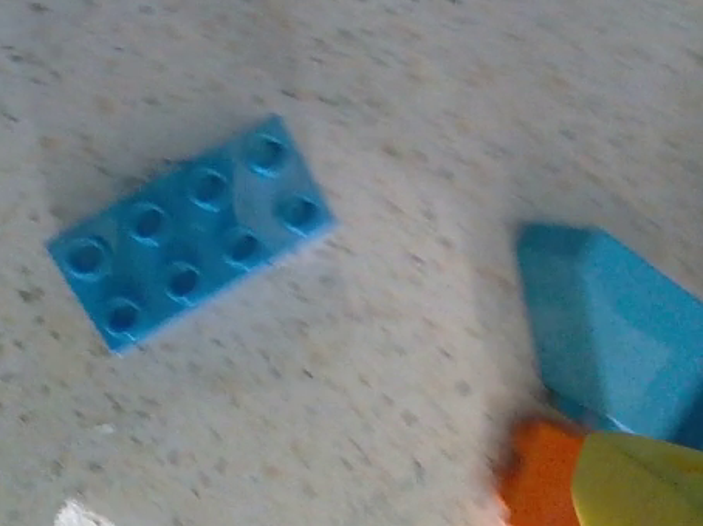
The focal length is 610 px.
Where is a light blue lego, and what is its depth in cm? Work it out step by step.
Location: (233, 209)
Edge pixels: (78, 300), (307, 169)
Span in the image = √((307 - 78)² + (300 - 169)²) = 264 px
Actual span ≈ 6.2 cm
Depth = focal length × actual span / span in the image = 610 × 6.2 / 264 = 14.3 cm
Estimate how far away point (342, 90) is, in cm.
16.6
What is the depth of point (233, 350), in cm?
16.7
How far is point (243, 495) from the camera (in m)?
0.170
